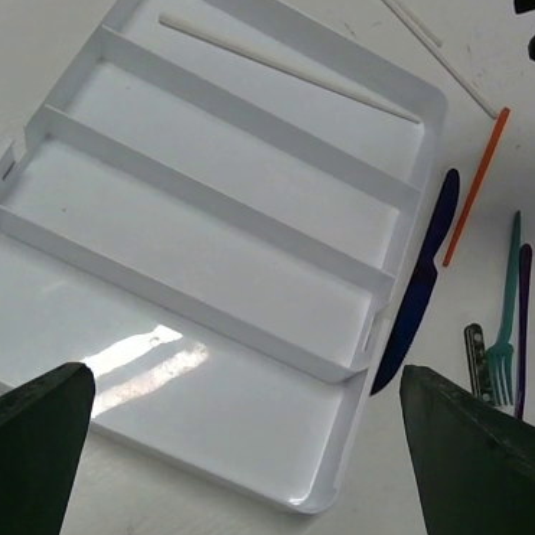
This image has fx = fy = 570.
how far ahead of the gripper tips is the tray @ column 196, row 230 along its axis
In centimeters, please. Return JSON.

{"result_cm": 21.7}

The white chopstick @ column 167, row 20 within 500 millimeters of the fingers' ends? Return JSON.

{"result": true}

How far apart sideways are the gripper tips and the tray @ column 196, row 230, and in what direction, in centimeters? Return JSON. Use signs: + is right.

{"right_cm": -4.4}

